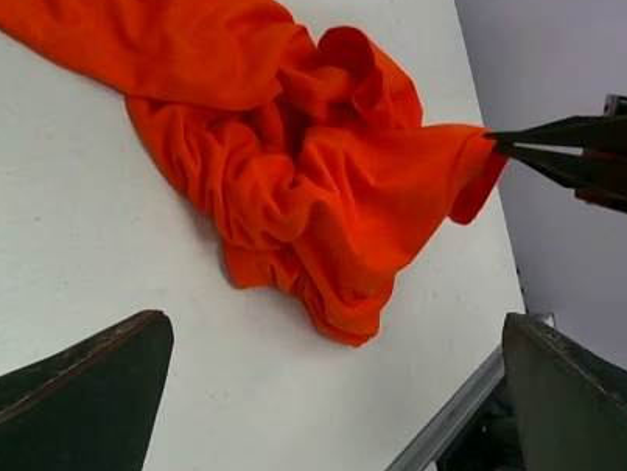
1. Can you tell me whether point (395, 90) or point (556, 390) is closer to the camera?
Point (556, 390) is nearer.
2. Which one is less deep in the scene, point (535, 131) or point (497, 334)?
Point (535, 131) is closer.
3. Does point (36, 168) sit beyond the 0.7 meters mark from the camera? Return a boolean.
false
4. depth of point (125, 150)
Its depth is about 0.356 meters.
